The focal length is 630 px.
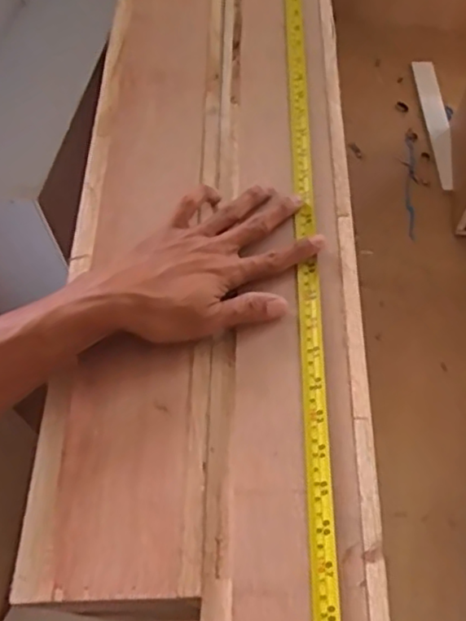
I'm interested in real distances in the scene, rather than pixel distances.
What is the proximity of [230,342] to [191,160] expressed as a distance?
0.18m

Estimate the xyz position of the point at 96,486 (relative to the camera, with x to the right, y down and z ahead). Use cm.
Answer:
(-9.1, 11.9, 44.9)

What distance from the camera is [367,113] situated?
1.79 m

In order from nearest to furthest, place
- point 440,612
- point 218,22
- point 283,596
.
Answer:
point 283,596
point 218,22
point 440,612

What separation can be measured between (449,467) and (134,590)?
3.605 feet

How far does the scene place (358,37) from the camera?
6.080 feet

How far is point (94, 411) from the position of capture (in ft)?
1.54

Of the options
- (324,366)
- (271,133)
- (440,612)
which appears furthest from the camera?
(440,612)

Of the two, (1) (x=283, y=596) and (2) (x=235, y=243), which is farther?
(2) (x=235, y=243)

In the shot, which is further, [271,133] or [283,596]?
[271,133]

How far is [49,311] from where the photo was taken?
17.82 inches

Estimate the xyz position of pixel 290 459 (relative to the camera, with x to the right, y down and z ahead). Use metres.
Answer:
(0.043, 0.105, 0.454)

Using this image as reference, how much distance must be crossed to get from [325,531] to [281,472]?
0.163ft

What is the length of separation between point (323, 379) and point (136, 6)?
46.0 cm

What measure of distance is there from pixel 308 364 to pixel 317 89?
0.956ft

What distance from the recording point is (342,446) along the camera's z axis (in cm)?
45.2

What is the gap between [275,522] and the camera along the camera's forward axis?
0.44 meters

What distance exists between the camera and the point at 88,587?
0.42 meters

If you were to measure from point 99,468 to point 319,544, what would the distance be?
15.9cm

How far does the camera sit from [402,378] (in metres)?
1.45

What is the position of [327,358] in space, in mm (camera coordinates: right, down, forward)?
(74, 36, 483)

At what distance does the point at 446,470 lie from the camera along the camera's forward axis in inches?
53.57

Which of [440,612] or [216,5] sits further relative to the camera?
[440,612]
